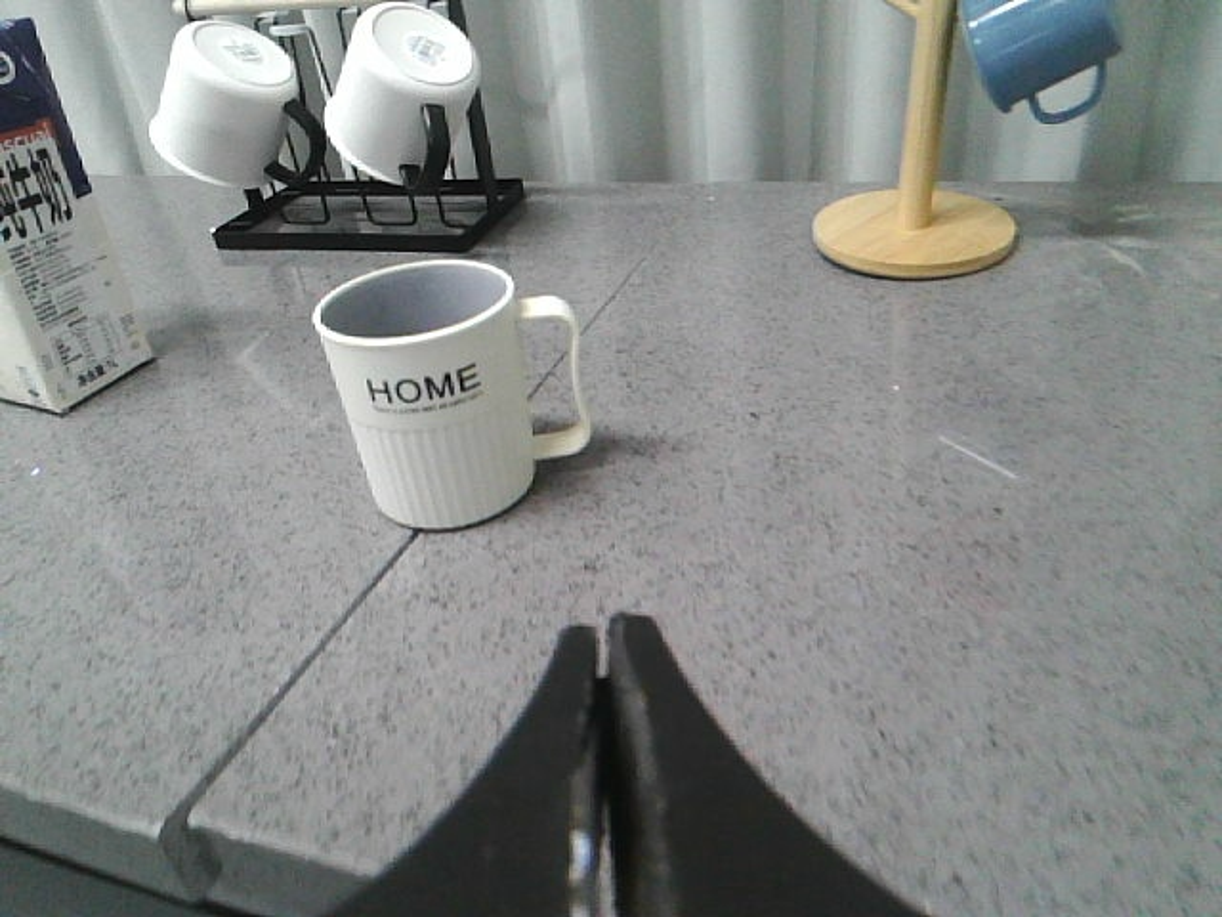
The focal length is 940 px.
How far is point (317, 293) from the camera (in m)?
0.662
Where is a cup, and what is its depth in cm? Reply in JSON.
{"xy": [422, 342], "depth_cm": 35.6}
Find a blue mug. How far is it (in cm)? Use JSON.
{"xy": [1028, 46], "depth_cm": 51.6}
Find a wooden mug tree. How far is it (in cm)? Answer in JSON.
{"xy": [913, 230], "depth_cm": 61.0}
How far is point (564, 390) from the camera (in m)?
0.508
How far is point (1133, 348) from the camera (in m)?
0.481
